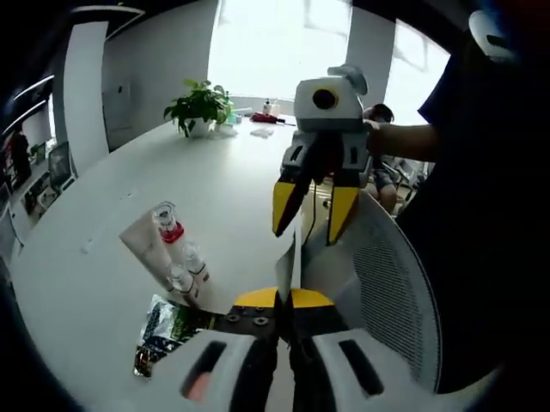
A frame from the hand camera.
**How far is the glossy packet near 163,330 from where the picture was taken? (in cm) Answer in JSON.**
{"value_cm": 21.1}

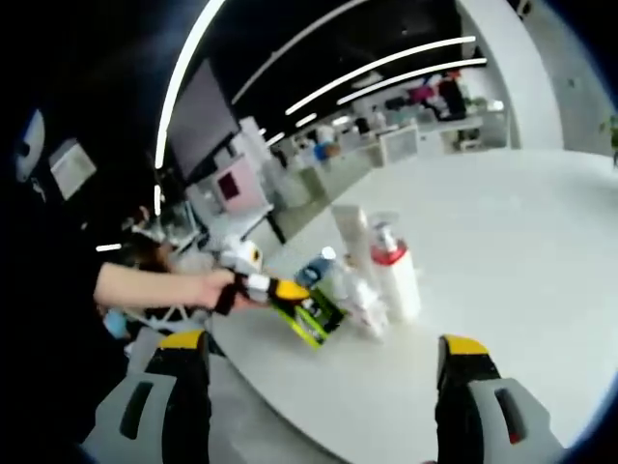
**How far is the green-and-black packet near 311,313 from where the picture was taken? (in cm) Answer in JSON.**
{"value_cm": 31.1}

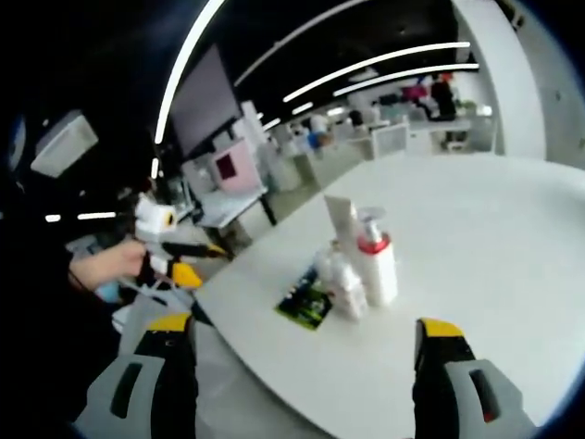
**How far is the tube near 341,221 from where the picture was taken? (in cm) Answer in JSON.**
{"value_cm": 27.1}

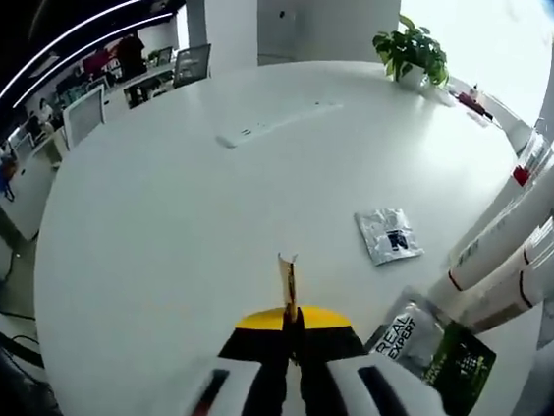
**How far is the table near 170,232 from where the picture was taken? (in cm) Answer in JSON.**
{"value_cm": 20.2}

